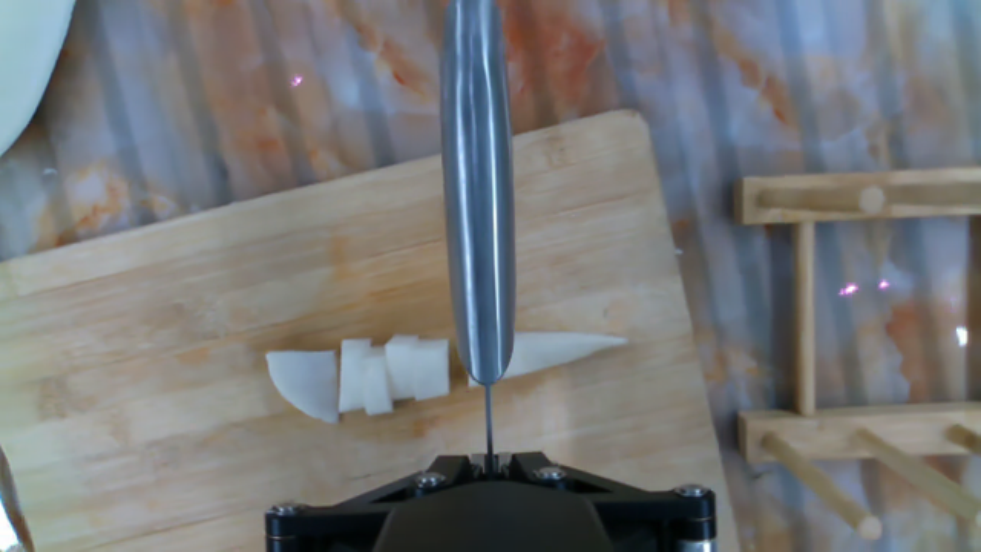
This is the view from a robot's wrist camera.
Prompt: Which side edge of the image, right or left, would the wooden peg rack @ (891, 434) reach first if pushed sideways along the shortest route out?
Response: right

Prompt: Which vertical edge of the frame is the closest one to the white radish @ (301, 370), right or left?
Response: left

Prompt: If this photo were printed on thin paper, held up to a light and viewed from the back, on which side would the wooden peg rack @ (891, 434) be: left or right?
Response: left

